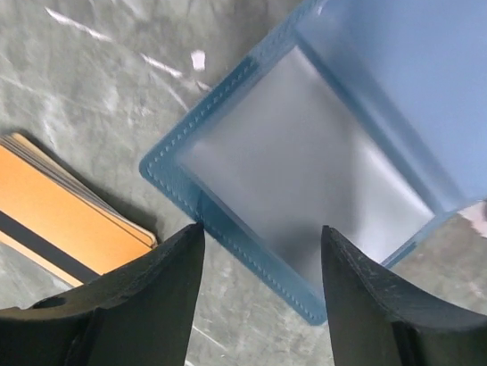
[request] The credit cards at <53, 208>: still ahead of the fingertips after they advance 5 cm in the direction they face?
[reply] No.
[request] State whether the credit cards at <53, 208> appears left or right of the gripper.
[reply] Left.
